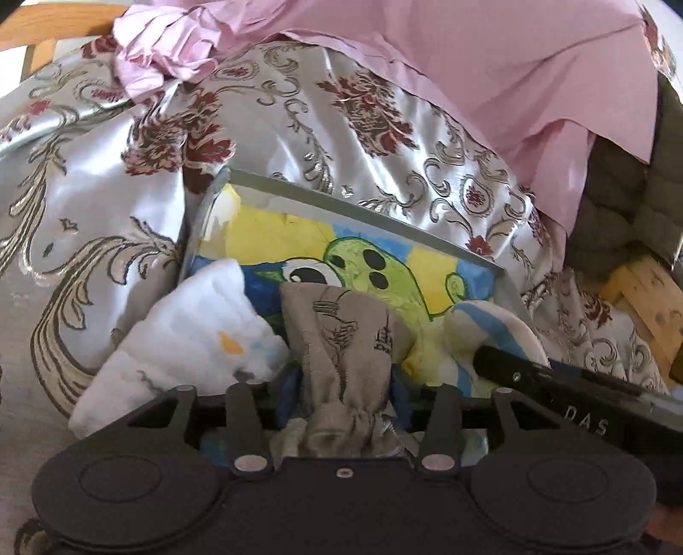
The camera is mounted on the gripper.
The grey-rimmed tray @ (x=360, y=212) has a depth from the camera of 29.6 centimetres.
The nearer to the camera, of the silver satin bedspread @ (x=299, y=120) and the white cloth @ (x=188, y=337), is the white cloth.
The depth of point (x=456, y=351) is 18.7 centimetres.
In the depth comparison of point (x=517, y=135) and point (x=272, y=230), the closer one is point (x=272, y=230).
